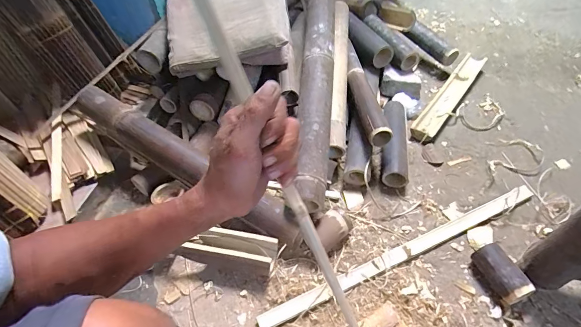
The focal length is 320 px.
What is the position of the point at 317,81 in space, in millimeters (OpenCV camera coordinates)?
(66, -199, 785)

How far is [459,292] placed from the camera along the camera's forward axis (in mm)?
640

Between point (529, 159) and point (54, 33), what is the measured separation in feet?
3.968

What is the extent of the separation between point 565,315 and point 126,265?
0.751 meters

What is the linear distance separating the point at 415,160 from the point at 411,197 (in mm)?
121

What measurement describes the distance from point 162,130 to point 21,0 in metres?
0.419

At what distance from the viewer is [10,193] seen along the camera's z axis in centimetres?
65.1

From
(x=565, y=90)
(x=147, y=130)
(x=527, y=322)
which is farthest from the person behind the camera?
(x=565, y=90)

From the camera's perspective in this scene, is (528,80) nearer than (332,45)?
No

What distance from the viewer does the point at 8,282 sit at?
0.290 metres

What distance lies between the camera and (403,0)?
1400 mm

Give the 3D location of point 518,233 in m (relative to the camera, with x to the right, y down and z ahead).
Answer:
(0.498, 0.153, 0.707)

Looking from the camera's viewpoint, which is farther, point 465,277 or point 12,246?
point 465,277

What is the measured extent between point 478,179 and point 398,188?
0.674 feet

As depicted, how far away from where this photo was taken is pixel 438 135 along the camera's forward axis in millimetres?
892

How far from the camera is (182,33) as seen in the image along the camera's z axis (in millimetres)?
803

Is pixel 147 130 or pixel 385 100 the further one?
pixel 385 100

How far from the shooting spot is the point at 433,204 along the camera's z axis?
2.522 ft

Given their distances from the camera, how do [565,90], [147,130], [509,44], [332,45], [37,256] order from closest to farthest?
[37,256] → [147,130] → [332,45] → [565,90] → [509,44]

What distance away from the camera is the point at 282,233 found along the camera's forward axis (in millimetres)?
681

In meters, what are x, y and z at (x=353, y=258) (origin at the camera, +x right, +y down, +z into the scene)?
(0.135, 0.204, 0.695)

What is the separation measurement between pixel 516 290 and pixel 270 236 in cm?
47.0

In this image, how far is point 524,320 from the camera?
0.597 metres
